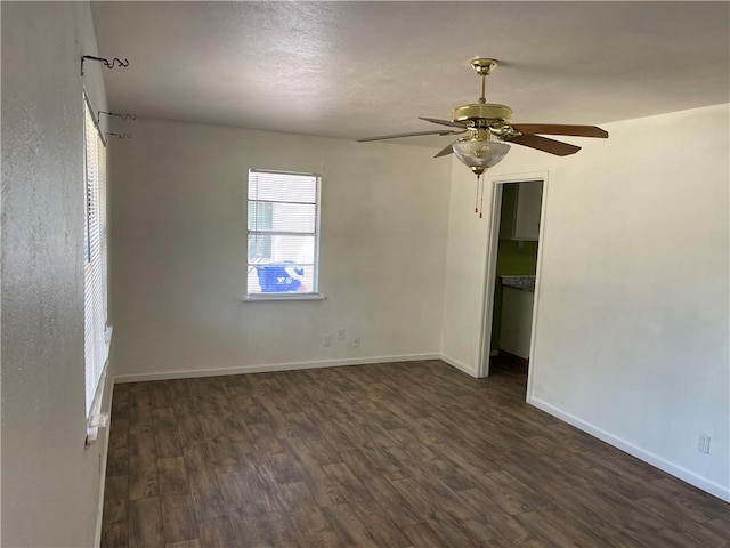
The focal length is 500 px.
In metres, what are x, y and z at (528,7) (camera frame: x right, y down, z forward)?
(0.61, -1.00, 1.89)

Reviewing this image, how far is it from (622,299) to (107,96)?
13.3 ft

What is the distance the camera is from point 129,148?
445cm

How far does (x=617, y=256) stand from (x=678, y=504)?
169 cm

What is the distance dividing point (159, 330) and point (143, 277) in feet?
1.70

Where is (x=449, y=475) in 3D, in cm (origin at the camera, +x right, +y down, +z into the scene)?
(55, 130, 324)

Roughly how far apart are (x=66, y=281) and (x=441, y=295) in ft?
15.9

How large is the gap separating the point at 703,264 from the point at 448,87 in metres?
1.98

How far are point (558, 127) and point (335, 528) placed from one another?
7.58 feet

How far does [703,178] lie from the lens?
3.22m

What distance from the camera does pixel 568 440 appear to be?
12.7 ft

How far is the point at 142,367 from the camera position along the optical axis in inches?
186

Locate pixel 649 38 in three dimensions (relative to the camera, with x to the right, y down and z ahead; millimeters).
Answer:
(1204, -997, 2129)

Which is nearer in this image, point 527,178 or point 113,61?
point 113,61

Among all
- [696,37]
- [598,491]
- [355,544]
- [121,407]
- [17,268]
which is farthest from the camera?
[121,407]

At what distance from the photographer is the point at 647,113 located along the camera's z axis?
11.4ft

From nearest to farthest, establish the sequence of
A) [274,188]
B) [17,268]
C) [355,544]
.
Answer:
[17,268] < [355,544] < [274,188]

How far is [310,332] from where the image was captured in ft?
17.5

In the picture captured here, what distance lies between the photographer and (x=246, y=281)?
4996mm

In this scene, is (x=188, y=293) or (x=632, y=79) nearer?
(x=632, y=79)

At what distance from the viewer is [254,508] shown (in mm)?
2787

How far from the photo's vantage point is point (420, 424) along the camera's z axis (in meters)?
4.05

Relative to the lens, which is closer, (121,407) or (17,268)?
(17,268)
